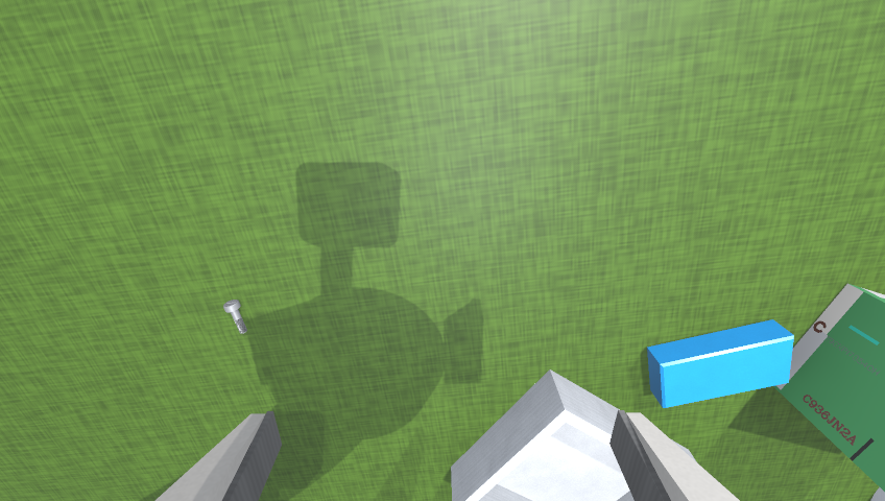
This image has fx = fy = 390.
Measure the gap from the fingertips to the tray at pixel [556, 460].
208 millimeters.
Should the hand be moved left or right to match up with the spot at pixel [822, 279]?
Right.
how far is the bolt away from the gripper tips
159 millimeters.
How far is the block seen at [720, 363] beyond where the jaws currently end, along the gripper axis?
99 millimeters.
Are my finger tips less than 400 millimeters off from the spot at pixel [214, 374]? Answer yes or no.
Yes.
What side-to-side motion aligns the claw with the block seen at [720, 363]?
146 millimeters right.
